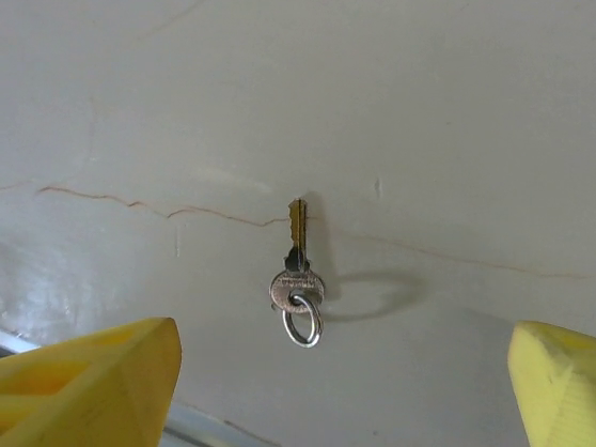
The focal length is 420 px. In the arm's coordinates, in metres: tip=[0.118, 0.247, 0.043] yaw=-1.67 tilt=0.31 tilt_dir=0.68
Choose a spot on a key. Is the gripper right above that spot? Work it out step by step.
Key: at (297, 278)
Where the gripper would land: (365, 286)
Offset right in the picture ≈ -0.020 m
Offset up in the picture ≈ 0.001 m
Picture right, in the arm's axes = (cos(yaw), sin(yaw)) = (cos(-1.67), sin(-1.67)) = (-0.099, -0.995)
Picture up, in the arm's axes = (-sin(yaw), cos(yaw)) = (0.995, -0.099)
Move = offset right · picture right + offset up · picture up = -0.020 · (-0.099, -0.995) + 0.001 · (0.995, -0.099) = (0.003, 0.020) m
Target = tip + move = (0.118, 0.247) + (0.003, 0.020) = (0.121, 0.267) m
Distance to move = √(0.003² + 0.020²) = 0.02022 m
Lined up (within 0.02 m)? 0.02022 ≥ 0.02, so no
